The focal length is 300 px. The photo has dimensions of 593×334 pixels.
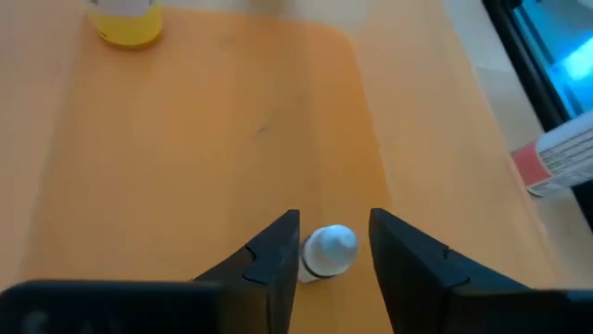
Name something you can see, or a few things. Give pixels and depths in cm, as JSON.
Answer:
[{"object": "small white-capped bottle", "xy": [326, 251], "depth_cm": 10.5}]

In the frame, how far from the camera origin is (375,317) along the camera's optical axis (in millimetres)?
136

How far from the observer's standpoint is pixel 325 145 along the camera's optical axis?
17.2 cm

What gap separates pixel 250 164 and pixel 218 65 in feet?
0.22

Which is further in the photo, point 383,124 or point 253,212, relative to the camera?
point 383,124

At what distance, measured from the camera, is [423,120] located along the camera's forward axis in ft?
0.66

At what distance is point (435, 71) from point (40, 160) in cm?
24.9

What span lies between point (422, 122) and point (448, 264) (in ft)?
0.51

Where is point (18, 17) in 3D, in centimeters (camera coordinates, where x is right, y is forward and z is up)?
(-15.0, 15.9, 8.2)

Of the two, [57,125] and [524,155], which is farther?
[524,155]

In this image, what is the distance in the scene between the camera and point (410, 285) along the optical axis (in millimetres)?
70

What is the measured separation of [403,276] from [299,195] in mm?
85

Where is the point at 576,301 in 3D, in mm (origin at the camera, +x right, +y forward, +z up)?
(32, 34, -15)

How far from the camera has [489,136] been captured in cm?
21.1

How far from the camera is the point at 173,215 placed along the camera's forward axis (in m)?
0.13

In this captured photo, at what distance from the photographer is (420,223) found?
0.17 meters

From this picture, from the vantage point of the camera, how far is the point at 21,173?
12.6 centimetres

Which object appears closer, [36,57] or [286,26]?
[36,57]
